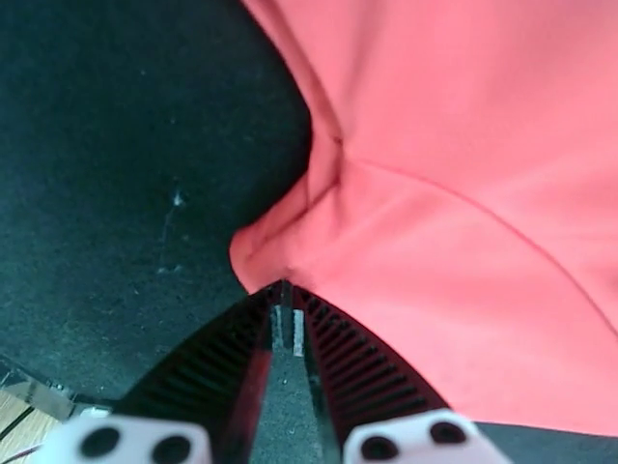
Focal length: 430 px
Q: depth from camera for the spot at 258,27
No need to be exact.
A: Close to 9 centimetres.
Q: depth from camera for the spot at 238,235
No need to be exact.
A: Close to 13 centimetres.
Q: depth from camera for the spot at 226,134
No need to be exact.
A: Close to 11 centimetres.
Q: depth from camera for the spot at 442,237
No need to be exact.
A: Close to 12 centimetres.
